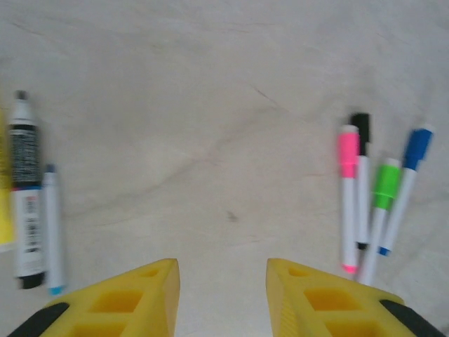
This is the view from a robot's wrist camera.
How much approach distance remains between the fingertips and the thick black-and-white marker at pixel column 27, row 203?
8.3 centimetres.

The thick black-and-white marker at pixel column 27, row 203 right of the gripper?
No.

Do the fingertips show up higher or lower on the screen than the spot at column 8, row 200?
Lower.

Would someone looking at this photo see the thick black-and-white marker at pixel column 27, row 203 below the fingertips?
No.

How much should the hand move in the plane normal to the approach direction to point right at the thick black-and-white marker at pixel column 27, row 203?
Left by 12.7 centimetres / down by 2.6 centimetres.

